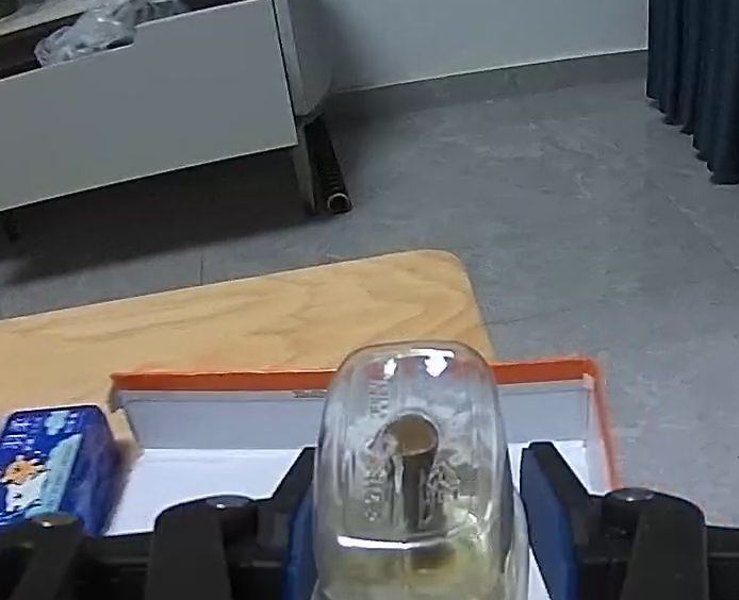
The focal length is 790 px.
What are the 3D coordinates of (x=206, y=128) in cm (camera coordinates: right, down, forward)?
(-24.6, -25.4, 115.0)

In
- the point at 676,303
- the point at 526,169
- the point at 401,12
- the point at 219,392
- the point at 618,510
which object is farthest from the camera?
the point at 401,12

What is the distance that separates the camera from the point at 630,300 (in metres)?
1.069

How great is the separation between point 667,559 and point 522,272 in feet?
3.608

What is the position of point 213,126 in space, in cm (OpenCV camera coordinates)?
(-23.5, -25.8, 115.2)

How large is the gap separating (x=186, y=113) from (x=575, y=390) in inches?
36.45

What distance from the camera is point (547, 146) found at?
4.872 feet

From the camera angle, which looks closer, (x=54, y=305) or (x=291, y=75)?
(x=291, y=75)

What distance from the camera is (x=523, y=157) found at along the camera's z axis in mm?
1465

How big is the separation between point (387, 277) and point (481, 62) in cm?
126.7

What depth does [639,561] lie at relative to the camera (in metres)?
0.080

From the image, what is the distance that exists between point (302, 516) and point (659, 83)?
5.188 ft

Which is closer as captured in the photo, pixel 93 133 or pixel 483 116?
pixel 93 133

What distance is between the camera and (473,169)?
144.8 centimetres

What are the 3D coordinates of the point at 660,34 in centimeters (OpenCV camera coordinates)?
(56.7, -52.1, 142.2)

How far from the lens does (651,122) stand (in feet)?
4.963

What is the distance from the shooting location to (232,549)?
0.096 meters

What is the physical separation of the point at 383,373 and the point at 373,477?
0.058 feet

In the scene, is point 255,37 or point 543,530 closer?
point 543,530

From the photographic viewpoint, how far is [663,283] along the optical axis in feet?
3.569

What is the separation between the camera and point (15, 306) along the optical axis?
1282 mm

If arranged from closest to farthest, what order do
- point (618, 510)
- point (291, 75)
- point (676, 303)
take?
point (618, 510) < point (676, 303) < point (291, 75)

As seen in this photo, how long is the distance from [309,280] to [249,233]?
877mm
